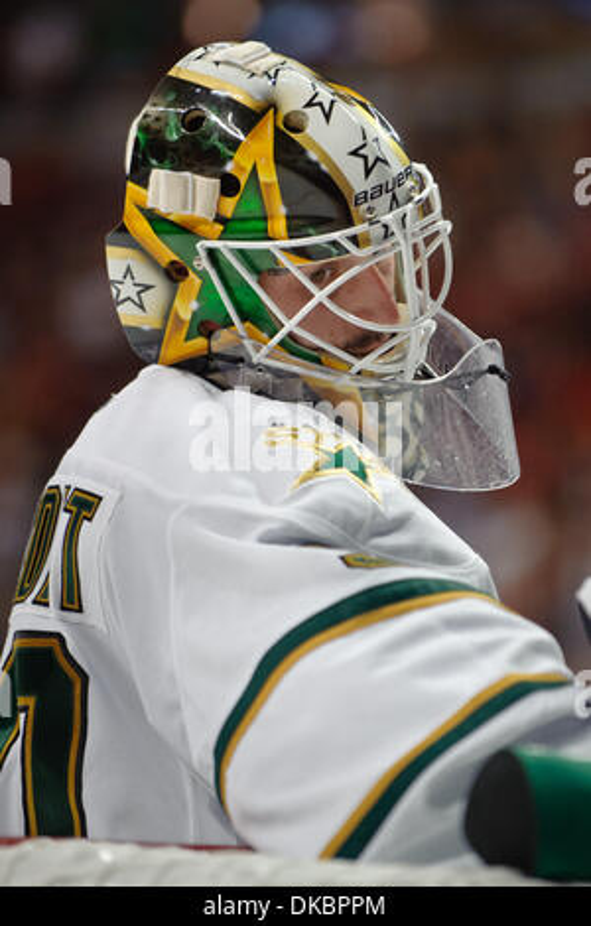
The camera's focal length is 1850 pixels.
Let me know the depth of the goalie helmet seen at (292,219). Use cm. 151.4
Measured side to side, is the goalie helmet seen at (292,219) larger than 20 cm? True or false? True.
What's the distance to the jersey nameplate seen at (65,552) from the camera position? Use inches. 55.2
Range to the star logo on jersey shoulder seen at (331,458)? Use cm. 133.7
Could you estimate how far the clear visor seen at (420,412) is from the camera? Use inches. 65.6
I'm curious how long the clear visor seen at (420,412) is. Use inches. 10.4
